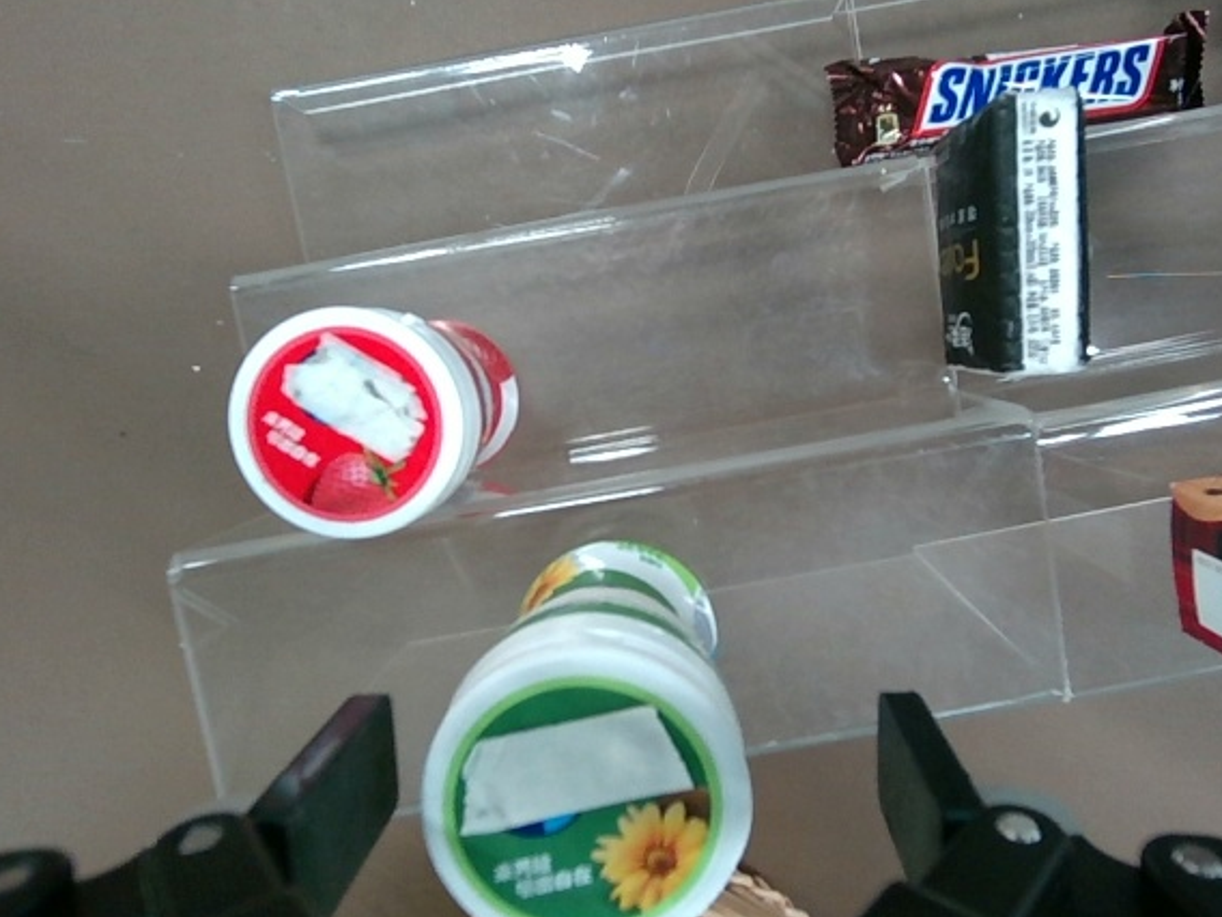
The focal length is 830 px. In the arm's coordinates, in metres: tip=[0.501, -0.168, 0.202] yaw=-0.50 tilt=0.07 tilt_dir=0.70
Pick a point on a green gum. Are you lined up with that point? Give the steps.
Green gum: pixel (586, 773)
Spot straight below the gripper: (640, 703)
Gap right in the picture ≈ -0.008 m
Gap up in the picture ≈ -0.003 m
Picture right, in the arm's axes = (cos(yaw), sin(yaw)) = (cos(-0.50), sin(-0.50)) = (0.878, -0.479)
Picture up, in the arm's axes = (-sin(yaw), cos(yaw)) = (0.479, 0.878)
Move = gap right × picture right + gap up × picture up = -0.008 × (0.878, -0.479) + (-0.003) × (0.479, 0.878) = (-0.008, 0.001) m
Target = tip + move = (0.501, -0.168) + (-0.008, 0.001) = (0.493, -0.167) m
Distance to move = √((-0.008)² + 0.001²) = 0.008 m
Lined up (within 0.02 m)? 0.008 < 0.02, so yes
